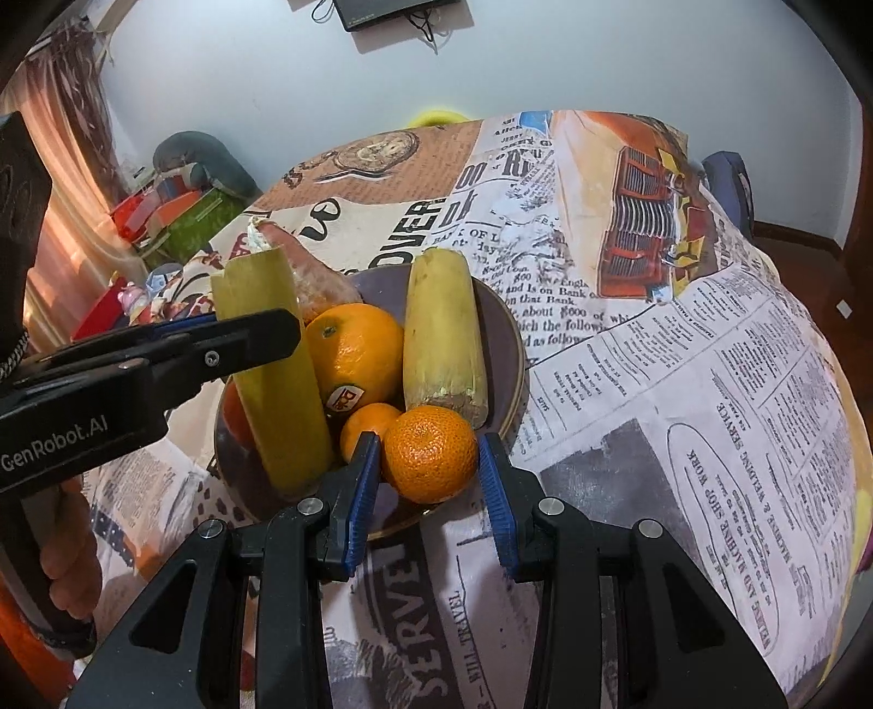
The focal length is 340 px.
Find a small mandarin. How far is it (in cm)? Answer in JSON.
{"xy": [430, 454], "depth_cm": 10.9}
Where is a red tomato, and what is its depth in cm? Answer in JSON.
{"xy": [235, 415], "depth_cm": 15.9}
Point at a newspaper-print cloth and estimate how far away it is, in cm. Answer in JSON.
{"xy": [682, 382], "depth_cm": 13.7}
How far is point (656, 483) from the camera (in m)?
0.117
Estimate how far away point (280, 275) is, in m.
0.124
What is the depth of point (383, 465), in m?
0.116
